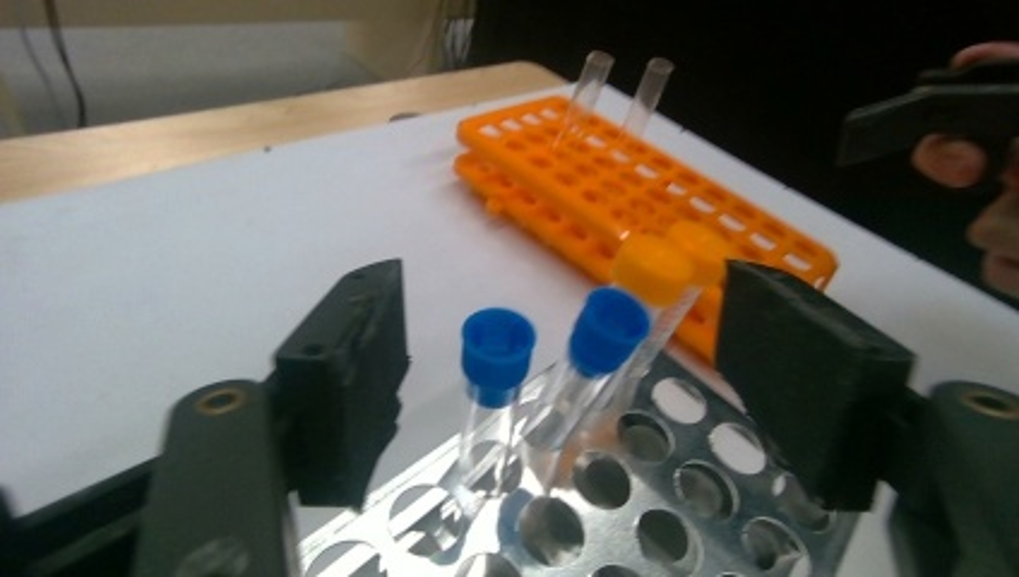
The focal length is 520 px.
Q: need width of the blue cap near (496,332)
In millimetres, please.
A: approximately 14 mm
Q: quick check: the blue cap near (496,332) or the orange rack near (585,186) closer to cam?
A: the blue cap
Q: How far does the orange cap near (652,270) lie from the point of view of this shot, in millimetres?
A: approximately 139 mm
